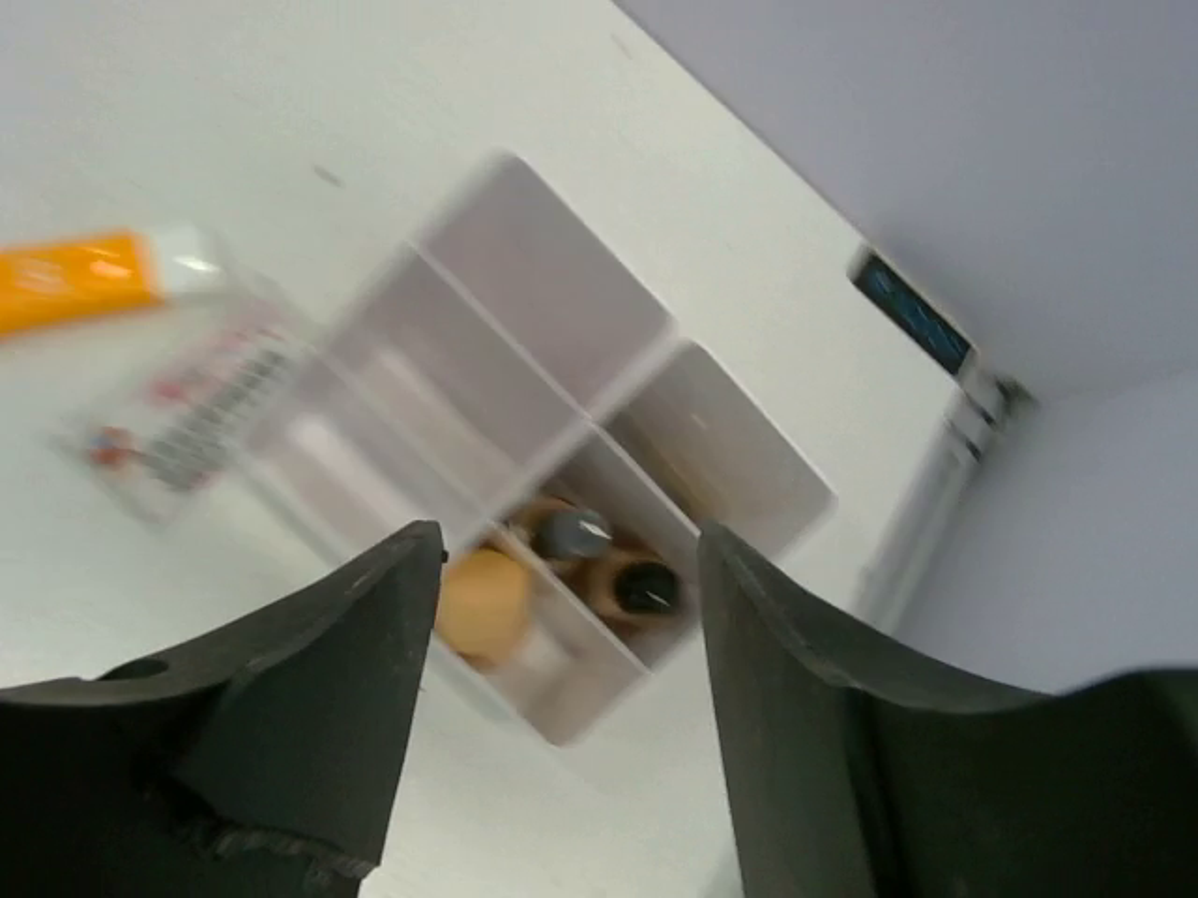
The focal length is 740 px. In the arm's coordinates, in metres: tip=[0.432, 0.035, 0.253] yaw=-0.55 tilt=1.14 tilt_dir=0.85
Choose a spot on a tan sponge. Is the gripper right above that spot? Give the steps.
Tan sponge: at (483, 599)
Where the gripper would land: (450, 583)
Error right in the picture ≈ 0.013 m
Error up in the picture ≈ -0.006 m
Picture right, in the arm's axes = (cos(yaw), sin(yaw)) = (cos(-0.55), sin(-0.55)) = (0.853, -0.523)
Picture up, in the arm's axes = (-sin(yaw), cos(yaw)) = (0.523, 0.853)
Move = error right · picture right + error up · picture up = 0.013 · (0.853, -0.523) + (-0.006) · (0.523, 0.853) = (0.008, -0.012) m
New position = tip + move = (0.432, 0.035) + (0.008, -0.012) = (0.440, 0.023) m
Length of the move = √(0.008² + (-0.012)²) = 0.014 m
Lined up (within 0.02 m)? 0.014 < 0.02, so yes
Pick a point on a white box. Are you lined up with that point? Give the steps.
White box: at (543, 244)
Where the gripper would land: (450, 583)
Error right in the picture ≈ 0.021 m
Error up in the picture ≈ 0.128 m
Picture right, in the arm's axes = (cos(yaw), sin(yaw)) = (cos(-0.55), sin(-0.55)) = (0.853, -0.523)
Picture up, in the arm's axes = (-sin(yaw), cos(yaw)) = (0.523, 0.853)
Move = error right · picture right + error up · picture up = 0.021 · (0.853, -0.523) + 0.128 · (0.523, 0.853) = (0.085, 0.098) m
New position = tip + move = (0.432, 0.035) + (0.085, 0.098) = (0.517, 0.133) m
Length of the move = √(0.085² + 0.098²) = 0.130 m
Lined up (within 0.02 m)? 0.130 ≥ 0.02, so no
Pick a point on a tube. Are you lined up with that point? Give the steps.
Tube: at (85, 283)
Where the gripper would land: (450, 583)
Error right in the picture ≈ -0.161 m
Error up in the picture ≈ 0.131 m
Picture right, in the arm's axes = (cos(yaw), sin(yaw)) = (cos(-0.55), sin(-0.55)) = (0.853, -0.523)
Picture up, in the arm's axes = (-sin(yaw), cos(yaw)) = (0.523, 0.853)
Move = error right · picture right + error up · picture up = -0.161 · (0.853, -0.523) + 0.131 · (0.523, 0.853) = (-0.069, 0.196) m
New position = tip + move = (0.432, 0.035) + (-0.069, 0.196) = (0.363, 0.231) m
Length of the move = √((-0.069)² + 0.196²) = 0.208 m
Lined up (within 0.02 m)? 0.208 ≥ 0.02, so no
